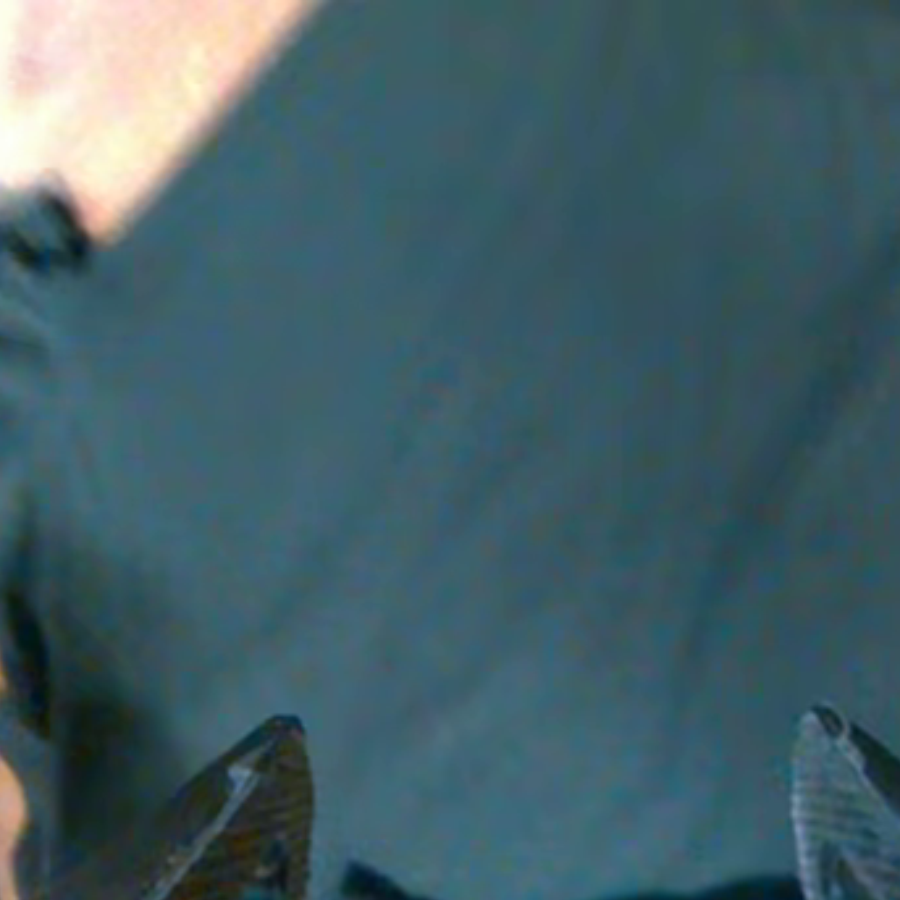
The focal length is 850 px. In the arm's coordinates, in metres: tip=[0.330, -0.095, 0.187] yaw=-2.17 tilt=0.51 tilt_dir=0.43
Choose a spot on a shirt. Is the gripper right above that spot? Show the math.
Shirt: pixel (607, 450)
Spot straight below the gripper: (818, 481)
Gap right in the picture ≈ -0.072 m
Gap up in the picture ≈ 0.005 m
Picture right, in the arm's axes = (cos(yaw), sin(yaw)) = (cos(-2.17), sin(-2.17)) = (-0.564, -0.826)
Picture up, in the arm's axes = (-sin(yaw), cos(yaw)) = (0.826, -0.564)
Move = gap right × picture right + gap up × picture up = -0.072 × (-0.564, -0.826) + 0.005 × (0.826, -0.564) = (0.045, 0.057) m
Goal = tip + move = (0.330, -0.095) + (0.045, 0.057) = (0.375, -0.038) m
Length of the move = √(0.045² + 0.057²) = 0.073 m
Lined up (within 0.02 m)? 0.073 ≥ 0.02, so no
